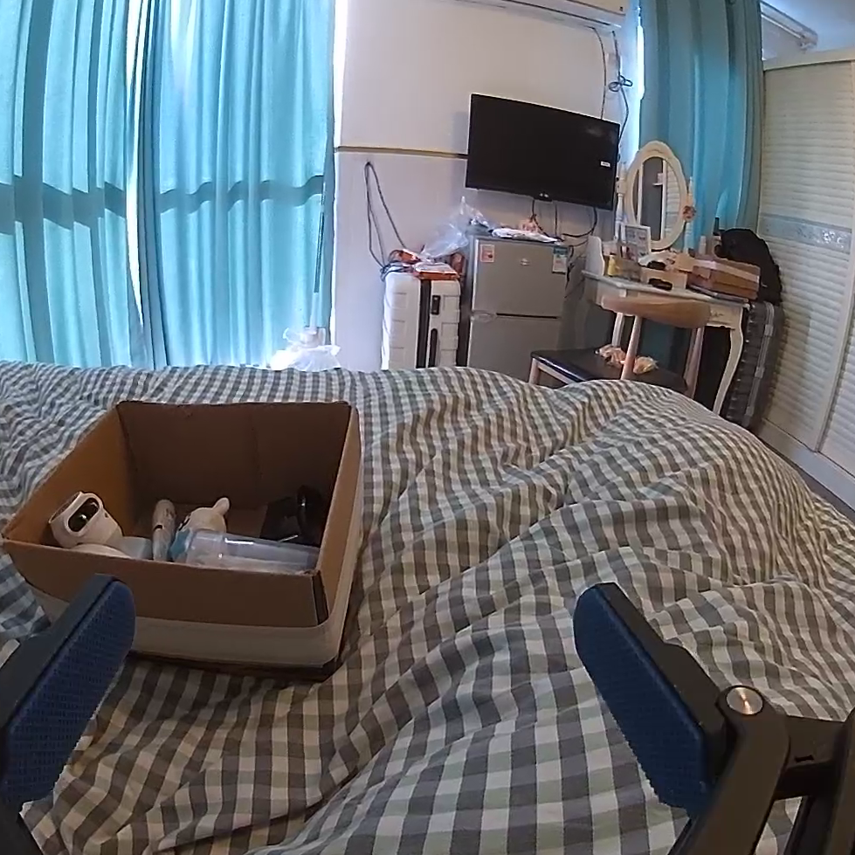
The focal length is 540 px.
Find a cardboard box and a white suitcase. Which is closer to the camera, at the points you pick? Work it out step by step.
Cardboard box: pixel (146, 453), depth: about 47.0 cm
White suitcase: pixel (423, 307), depth: about 201.6 cm
Depths: 47.0 < 201.6
Answer: cardboard box
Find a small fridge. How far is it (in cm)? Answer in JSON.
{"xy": [514, 292], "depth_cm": 203.2}
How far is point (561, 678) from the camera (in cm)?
22.5
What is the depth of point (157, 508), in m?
0.452
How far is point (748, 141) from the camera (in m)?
2.004
